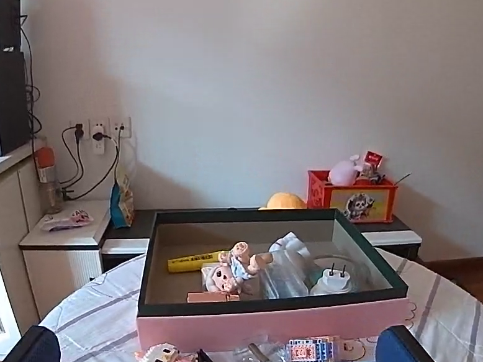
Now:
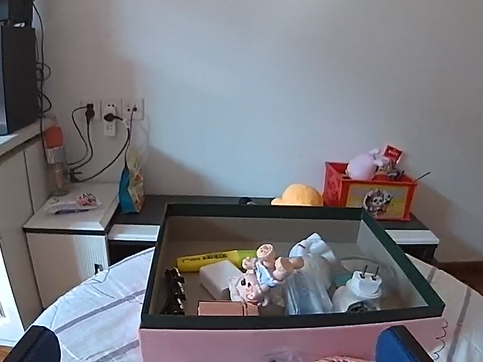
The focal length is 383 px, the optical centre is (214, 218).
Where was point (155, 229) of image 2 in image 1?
[145, 241]
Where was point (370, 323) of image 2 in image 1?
[342, 305]
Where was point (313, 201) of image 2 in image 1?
[296, 207]
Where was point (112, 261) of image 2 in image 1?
[107, 269]
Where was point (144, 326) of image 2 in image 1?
[141, 315]
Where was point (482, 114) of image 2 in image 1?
[460, 115]
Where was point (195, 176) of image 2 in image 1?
[183, 190]
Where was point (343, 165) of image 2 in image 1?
[324, 172]
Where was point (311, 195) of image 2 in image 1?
[294, 202]
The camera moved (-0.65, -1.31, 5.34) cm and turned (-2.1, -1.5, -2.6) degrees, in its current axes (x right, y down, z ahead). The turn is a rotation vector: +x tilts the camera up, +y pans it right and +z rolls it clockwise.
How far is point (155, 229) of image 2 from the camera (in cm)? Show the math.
In image 1: (145, 241)
Lens distortion: small
With the camera's turn undone = (145, 241) rotated by (2.1, 1.5, 2.6) degrees = (155, 224)
Parallax in y = 224 - 229 = -5 px, too small to triangulate
Depth: about 126.5 cm
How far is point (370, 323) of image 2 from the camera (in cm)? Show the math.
In image 1: (342, 305)
Lens distortion: too large to triangulate
Depth: about 30.5 cm
